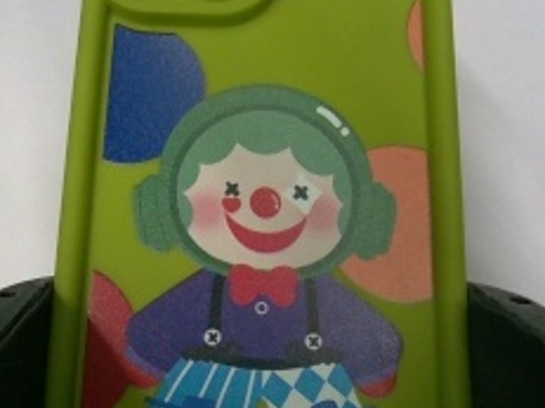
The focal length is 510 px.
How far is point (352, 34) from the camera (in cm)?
8.7
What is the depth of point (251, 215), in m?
0.082
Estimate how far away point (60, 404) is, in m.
0.079
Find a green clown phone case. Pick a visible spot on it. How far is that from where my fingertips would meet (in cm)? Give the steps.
Where the fingertips would meet: at (243, 307), depth: about 11.2 cm
Green clown phone case: at (258, 279), depth: about 8.1 cm
Ahead = object depth - fingertip depth = 8.1 - 11.2 = -3.1 cm
Right of the fingertips: about 0.0 cm
Down from the fingertips: about -0.7 cm
Total distance = sqrt(ahead^2 + right^2 + down^2) = sqrt((-3.1)^2 + 0.0^2 + (-0.7)^2) = 3.2 cm
